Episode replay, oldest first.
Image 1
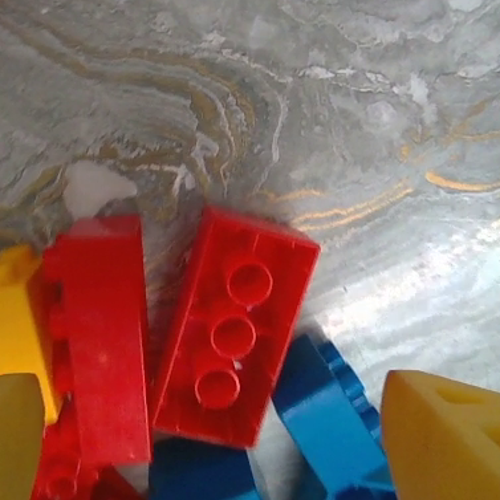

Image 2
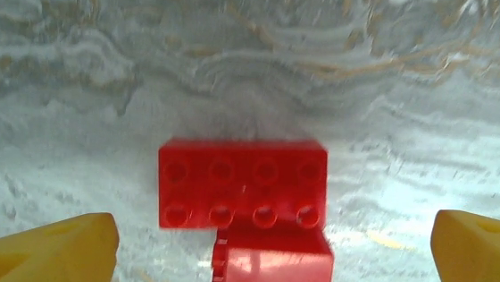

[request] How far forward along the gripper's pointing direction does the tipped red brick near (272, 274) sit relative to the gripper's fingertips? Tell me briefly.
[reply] Close to 0.5in.
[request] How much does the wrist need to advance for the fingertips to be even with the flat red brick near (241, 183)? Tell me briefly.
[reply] Still 1.4in.
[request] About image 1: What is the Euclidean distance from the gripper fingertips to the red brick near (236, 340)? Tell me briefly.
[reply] Estimated at 2.2in.
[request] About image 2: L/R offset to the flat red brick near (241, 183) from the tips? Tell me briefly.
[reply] 0.4in to the left, more or less.
